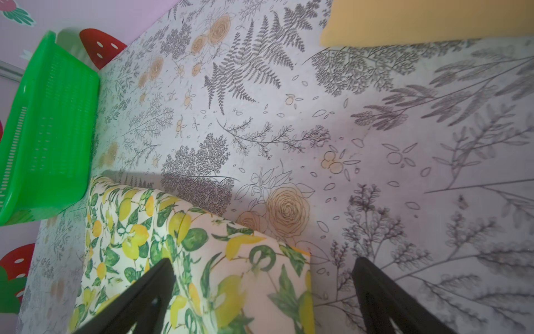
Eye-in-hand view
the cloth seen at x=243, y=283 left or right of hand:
Left.
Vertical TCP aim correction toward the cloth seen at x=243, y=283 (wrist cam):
Down.
